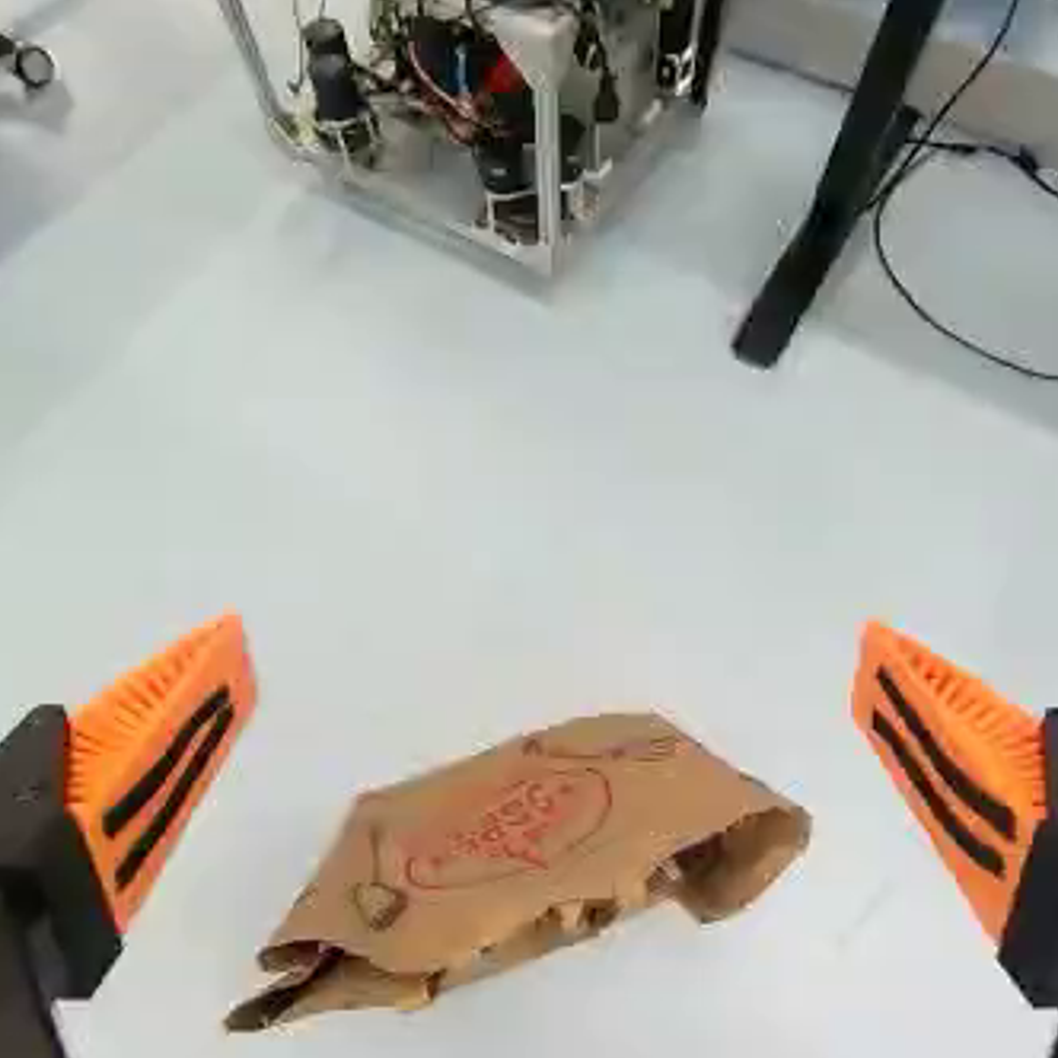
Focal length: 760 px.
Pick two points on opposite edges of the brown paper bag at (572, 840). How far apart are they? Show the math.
Actual size ≈ 33.8 cm
Edges: (279, 927), (762, 785)
Size in pixels = √((762 - 279)² + (927 - 785)²) = 503 px
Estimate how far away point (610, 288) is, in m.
1.11
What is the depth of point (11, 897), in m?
0.11
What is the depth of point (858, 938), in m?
0.74
